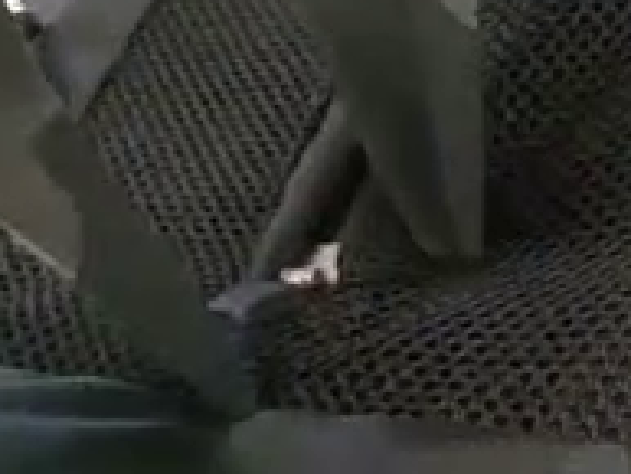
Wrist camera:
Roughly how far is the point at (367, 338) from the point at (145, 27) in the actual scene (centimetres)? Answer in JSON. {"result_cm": 9.1}
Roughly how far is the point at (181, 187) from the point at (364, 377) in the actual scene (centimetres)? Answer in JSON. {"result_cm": 5.3}
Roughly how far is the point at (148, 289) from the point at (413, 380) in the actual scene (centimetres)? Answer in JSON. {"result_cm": 3.5}
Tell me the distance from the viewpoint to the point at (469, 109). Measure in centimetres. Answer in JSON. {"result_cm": 14.5}
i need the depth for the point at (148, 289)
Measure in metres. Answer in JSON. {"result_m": 0.140}
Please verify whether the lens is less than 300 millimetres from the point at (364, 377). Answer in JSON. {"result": true}
